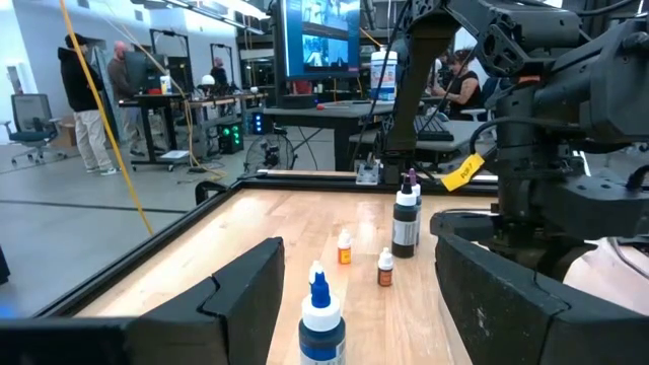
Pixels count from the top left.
- TCP vertical move in camera frame for the blue-capped bottle at <322, 322>: down
- lateral correction for the blue-capped bottle at <322, 322>: left
- the small orange bottle at <343, 238> distance from viewpoint: 18.5 in
- the blue-capped bottle at <322, 322> distance to camera: 8.9 in
